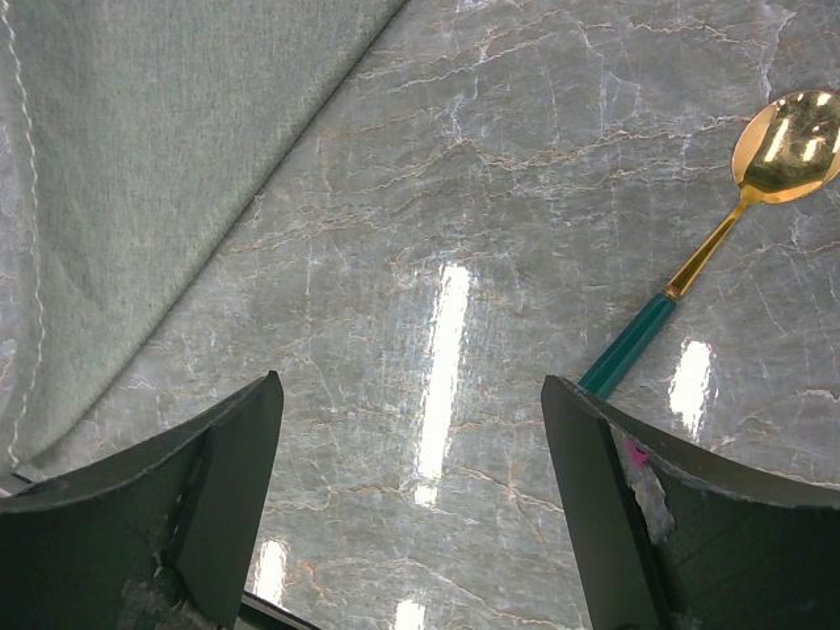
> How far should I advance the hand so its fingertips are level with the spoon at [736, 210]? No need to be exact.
About 4 in.
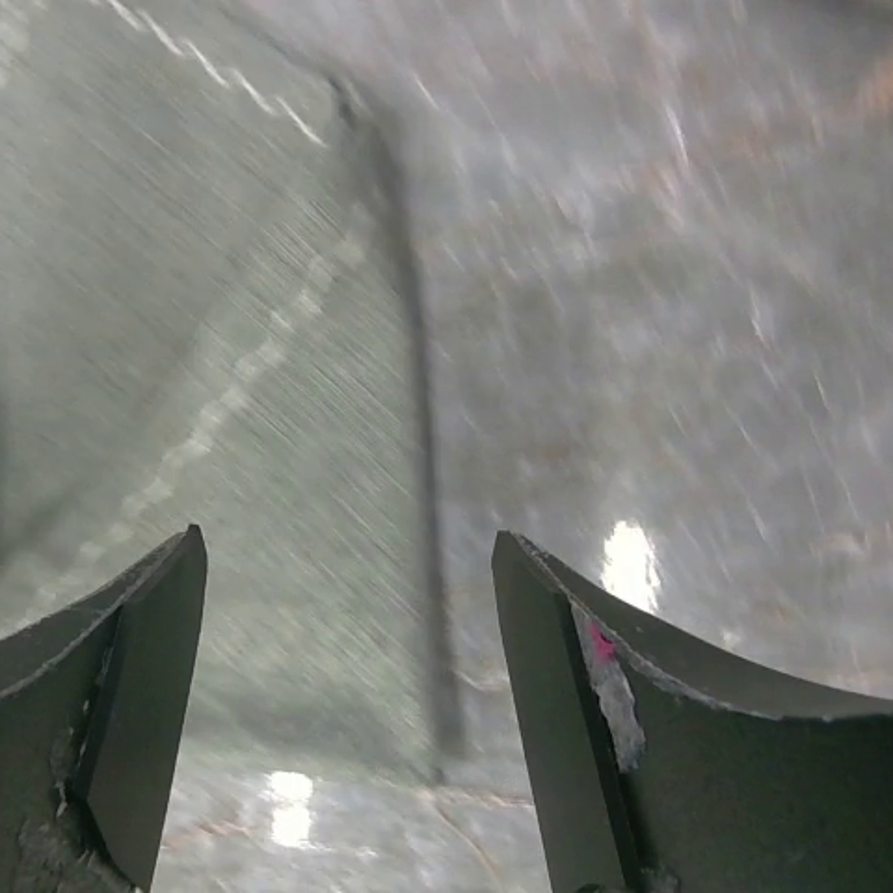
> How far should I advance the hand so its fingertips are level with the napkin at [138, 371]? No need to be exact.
About 5 in.
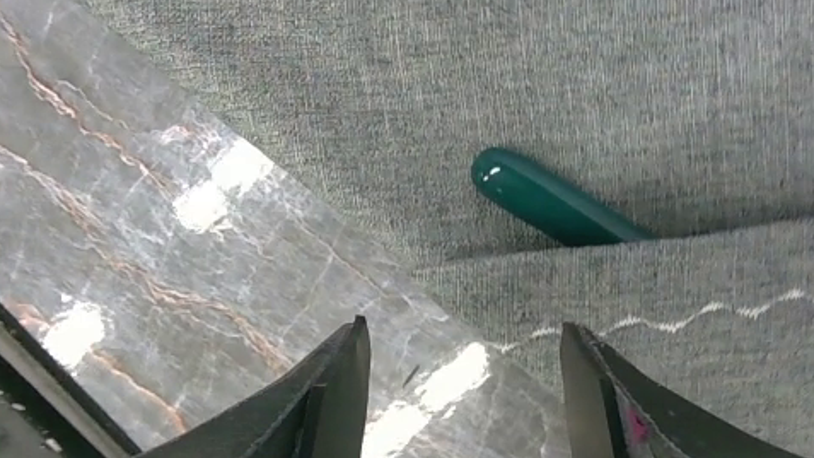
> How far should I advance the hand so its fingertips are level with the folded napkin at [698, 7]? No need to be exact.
About 3 in.
